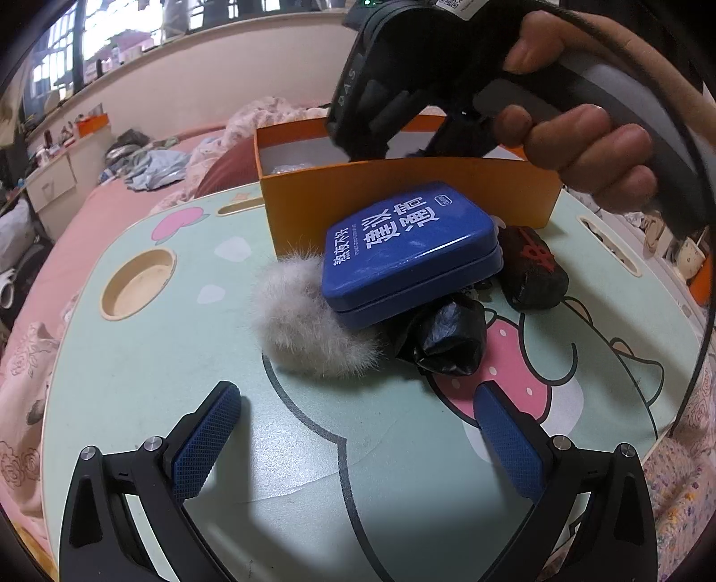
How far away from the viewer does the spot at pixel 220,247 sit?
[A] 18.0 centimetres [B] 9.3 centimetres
A
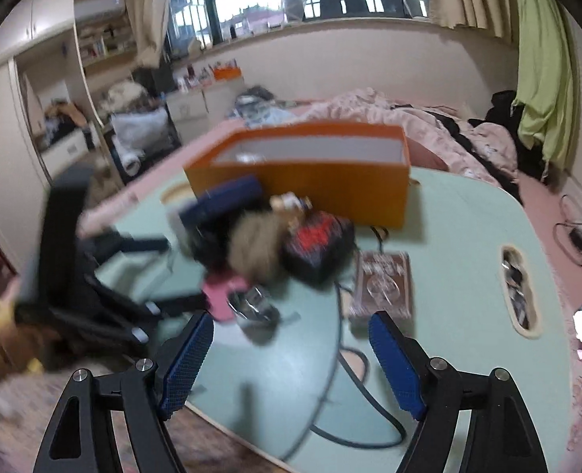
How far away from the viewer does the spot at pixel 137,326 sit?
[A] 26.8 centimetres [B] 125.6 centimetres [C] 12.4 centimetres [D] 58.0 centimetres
C
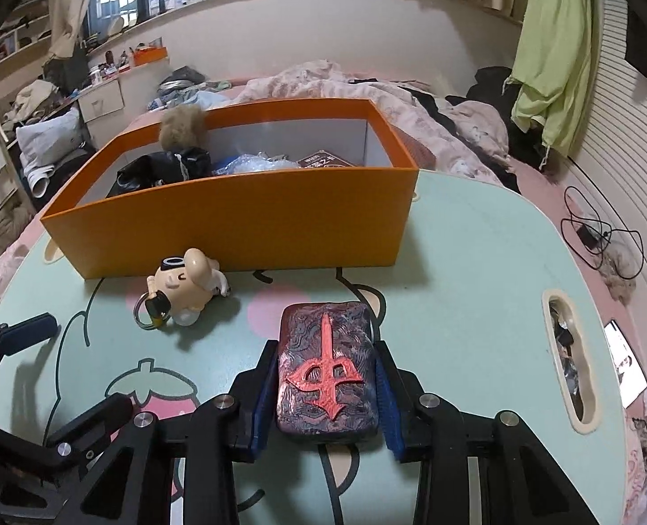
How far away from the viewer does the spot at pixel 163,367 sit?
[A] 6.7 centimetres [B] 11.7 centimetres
B
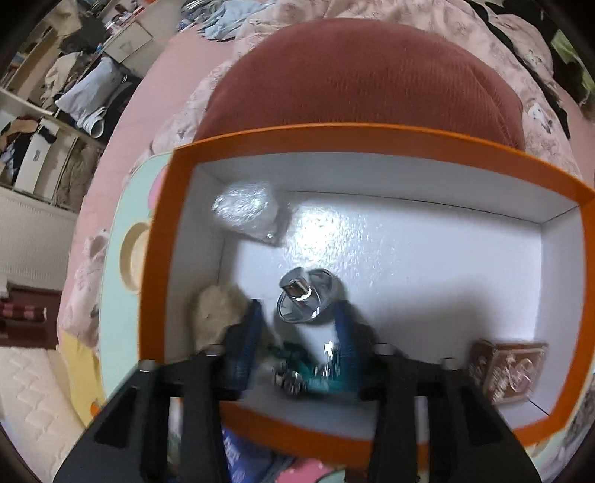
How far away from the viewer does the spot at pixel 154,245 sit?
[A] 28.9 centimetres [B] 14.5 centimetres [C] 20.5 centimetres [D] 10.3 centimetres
D
